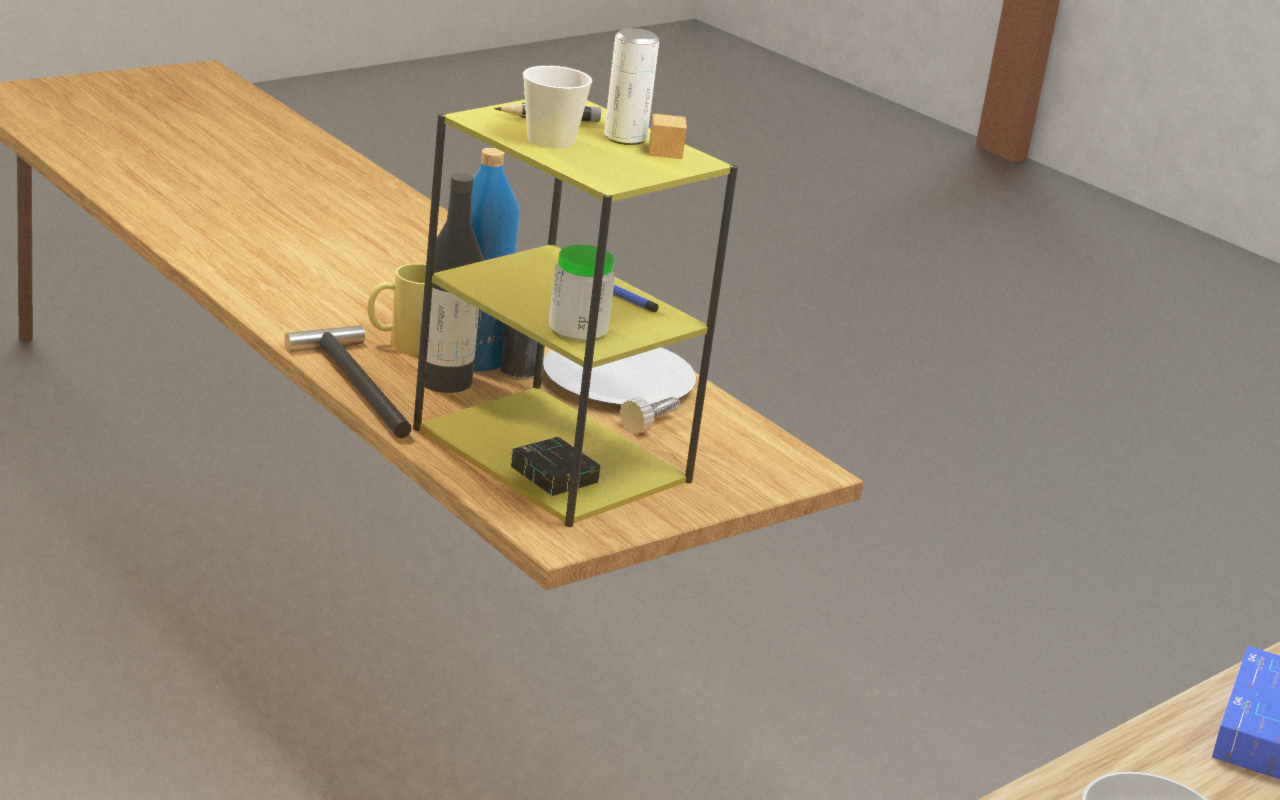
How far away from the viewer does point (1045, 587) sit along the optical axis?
3936mm

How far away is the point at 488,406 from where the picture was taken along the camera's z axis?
2936 millimetres

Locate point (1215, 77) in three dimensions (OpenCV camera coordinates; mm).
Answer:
(1487, -833, 5612)

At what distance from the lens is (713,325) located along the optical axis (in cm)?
272.5

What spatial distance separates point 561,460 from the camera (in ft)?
9.067

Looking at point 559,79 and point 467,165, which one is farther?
point 467,165

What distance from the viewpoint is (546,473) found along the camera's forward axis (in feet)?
8.958

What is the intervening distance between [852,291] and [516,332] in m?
2.190

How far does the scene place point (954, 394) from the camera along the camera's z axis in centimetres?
463.7

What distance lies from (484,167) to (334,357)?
13.22 inches

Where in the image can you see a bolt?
(645, 412)

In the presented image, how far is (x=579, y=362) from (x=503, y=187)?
446 mm

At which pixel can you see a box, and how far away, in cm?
[553, 465], 274.9 cm

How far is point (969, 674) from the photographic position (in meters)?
3.642

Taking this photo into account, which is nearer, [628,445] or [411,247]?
[628,445]

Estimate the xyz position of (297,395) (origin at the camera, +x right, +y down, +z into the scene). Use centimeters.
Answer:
(-67.4, -0.9, 427.3)

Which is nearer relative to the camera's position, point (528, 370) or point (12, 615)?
point (528, 370)

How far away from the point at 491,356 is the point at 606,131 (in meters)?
0.496

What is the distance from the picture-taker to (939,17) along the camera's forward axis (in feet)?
20.484
